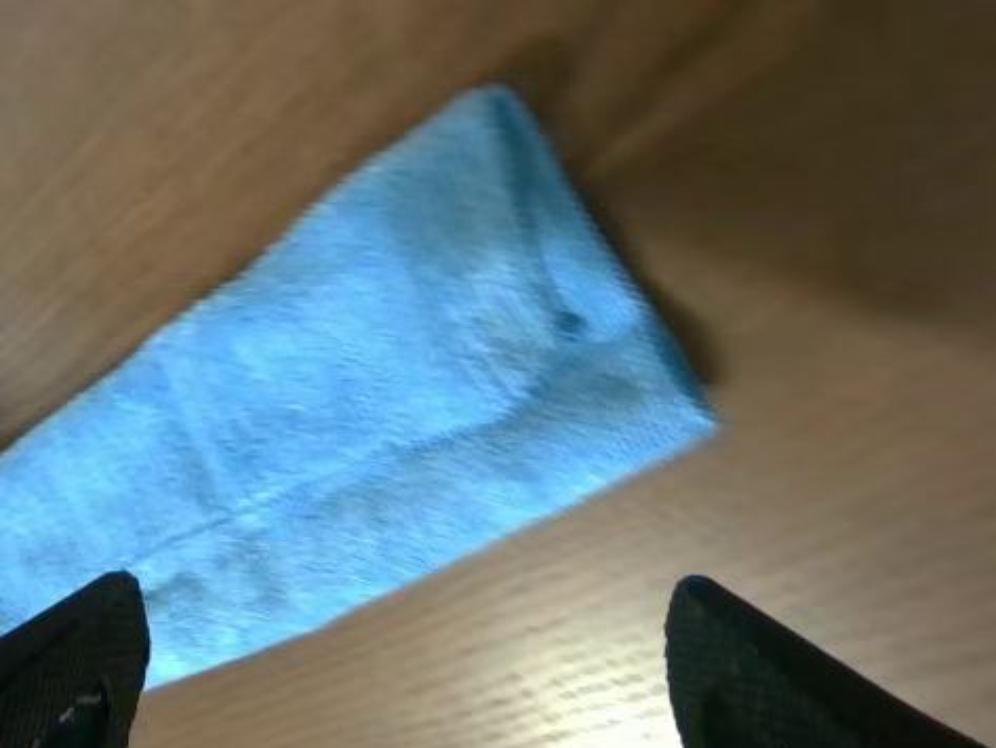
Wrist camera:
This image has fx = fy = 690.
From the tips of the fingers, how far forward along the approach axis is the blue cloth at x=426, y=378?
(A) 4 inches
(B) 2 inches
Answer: A
